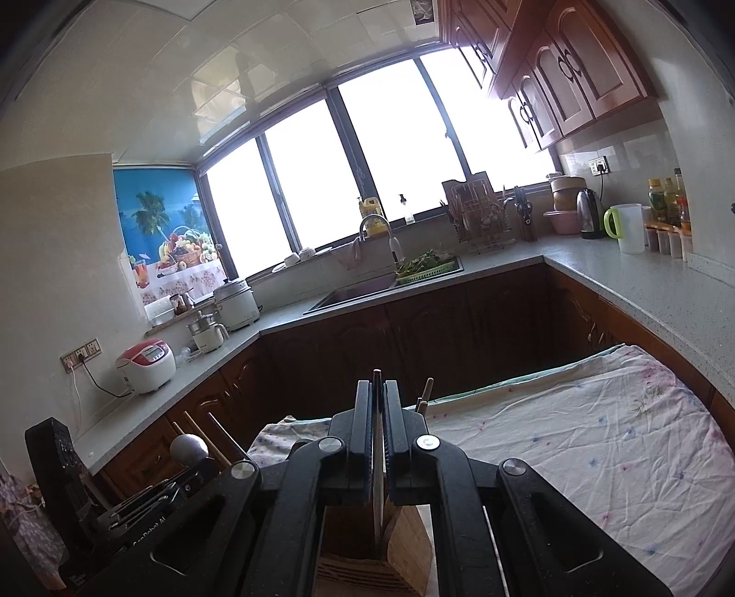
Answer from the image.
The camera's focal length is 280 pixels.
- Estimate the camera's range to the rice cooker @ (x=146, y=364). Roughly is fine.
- About 36 in
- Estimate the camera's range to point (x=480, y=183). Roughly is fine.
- About 51 in
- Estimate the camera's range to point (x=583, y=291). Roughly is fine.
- About 26 in
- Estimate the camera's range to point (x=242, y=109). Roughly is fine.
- About 61 in
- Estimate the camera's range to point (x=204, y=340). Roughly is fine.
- About 52 in
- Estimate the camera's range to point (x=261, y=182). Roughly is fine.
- About 76 in
